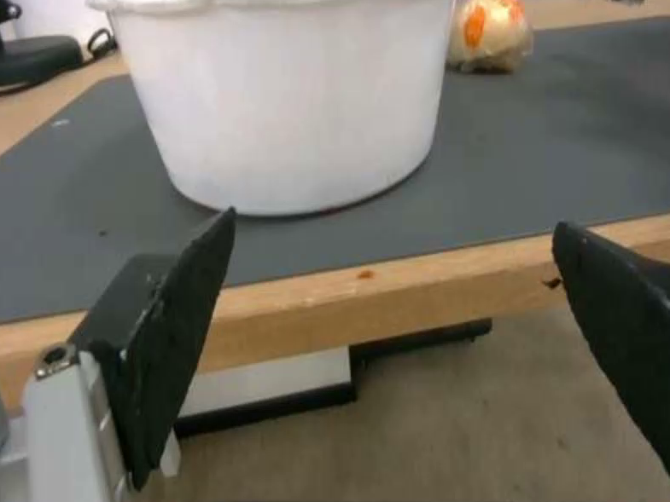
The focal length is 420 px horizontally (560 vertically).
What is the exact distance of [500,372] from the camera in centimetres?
118.8

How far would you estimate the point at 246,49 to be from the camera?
183 millimetres

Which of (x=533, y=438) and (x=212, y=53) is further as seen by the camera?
(x=533, y=438)

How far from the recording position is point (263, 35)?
17.9 centimetres

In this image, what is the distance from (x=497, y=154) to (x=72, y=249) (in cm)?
26.6

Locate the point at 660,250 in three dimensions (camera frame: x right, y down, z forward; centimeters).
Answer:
(16.2, 0.0, 19.6)

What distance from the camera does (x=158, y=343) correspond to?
0.291ft

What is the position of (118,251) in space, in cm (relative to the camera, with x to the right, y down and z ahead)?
(-11.6, 0.0, 23.0)

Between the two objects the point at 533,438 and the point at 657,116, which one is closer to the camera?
the point at 657,116

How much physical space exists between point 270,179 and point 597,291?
15.7cm

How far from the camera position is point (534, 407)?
109.2 cm

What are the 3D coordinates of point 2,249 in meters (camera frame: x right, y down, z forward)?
(-0.189, -0.001, 0.245)

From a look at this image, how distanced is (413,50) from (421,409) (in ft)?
3.332

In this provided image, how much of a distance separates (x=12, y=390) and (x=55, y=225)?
3.98 inches

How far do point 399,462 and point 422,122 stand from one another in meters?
0.901

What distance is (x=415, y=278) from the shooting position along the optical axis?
19.1 cm

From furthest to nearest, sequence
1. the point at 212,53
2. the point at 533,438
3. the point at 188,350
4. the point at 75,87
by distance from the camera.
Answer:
the point at 533,438 → the point at 75,87 → the point at 212,53 → the point at 188,350

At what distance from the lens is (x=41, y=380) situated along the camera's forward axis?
74 millimetres

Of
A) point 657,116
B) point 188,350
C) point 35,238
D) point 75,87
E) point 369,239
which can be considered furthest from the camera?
point 75,87

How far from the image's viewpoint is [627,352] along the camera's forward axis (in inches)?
3.70

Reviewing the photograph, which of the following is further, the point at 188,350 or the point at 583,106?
the point at 583,106

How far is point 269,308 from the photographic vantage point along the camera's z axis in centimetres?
18.8

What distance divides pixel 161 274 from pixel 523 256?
163 millimetres
